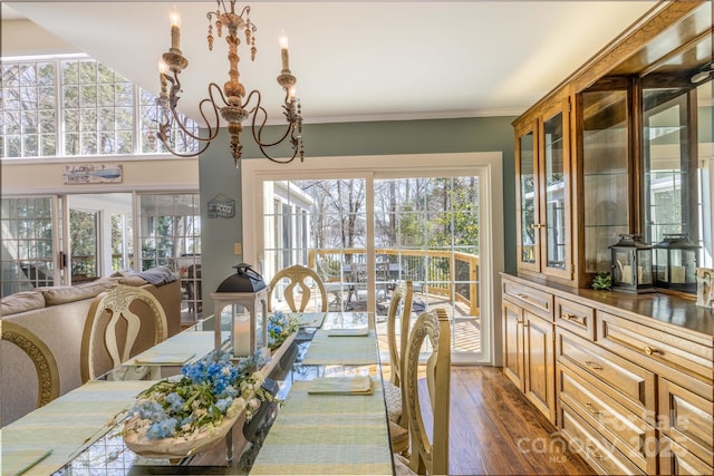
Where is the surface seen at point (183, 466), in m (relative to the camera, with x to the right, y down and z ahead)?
(-0.48, 0.63, 0.96)

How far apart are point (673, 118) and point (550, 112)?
66cm

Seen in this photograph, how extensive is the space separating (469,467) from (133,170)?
16.6ft

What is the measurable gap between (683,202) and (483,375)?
1923mm

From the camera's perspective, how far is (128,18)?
178 cm

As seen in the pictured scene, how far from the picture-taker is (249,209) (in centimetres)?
321

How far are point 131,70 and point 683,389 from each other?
131 inches

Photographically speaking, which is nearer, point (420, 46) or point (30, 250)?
point (420, 46)

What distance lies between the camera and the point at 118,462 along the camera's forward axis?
948 mm

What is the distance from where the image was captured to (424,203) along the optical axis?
10.6 ft

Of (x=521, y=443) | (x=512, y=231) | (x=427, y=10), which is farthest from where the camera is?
(x=512, y=231)

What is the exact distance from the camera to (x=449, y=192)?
3.21 meters

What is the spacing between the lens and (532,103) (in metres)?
2.97

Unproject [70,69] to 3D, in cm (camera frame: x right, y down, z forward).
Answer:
(-394, -232, 477)

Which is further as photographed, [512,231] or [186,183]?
[186,183]

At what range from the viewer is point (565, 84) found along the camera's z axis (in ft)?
6.96

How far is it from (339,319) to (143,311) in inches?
74.9

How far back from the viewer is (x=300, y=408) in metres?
1.16

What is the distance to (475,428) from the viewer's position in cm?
220

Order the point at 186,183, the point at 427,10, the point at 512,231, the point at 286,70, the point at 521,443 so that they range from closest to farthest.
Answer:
the point at 286,70 → the point at 427,10 → the point at 521,443 → the point at 512,231 → the point at 186,183

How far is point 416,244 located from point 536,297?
120cm

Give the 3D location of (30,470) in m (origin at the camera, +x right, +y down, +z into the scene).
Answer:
(-0.84, 0.60, 0.89)

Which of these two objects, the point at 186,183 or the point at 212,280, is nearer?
the point at 212,280
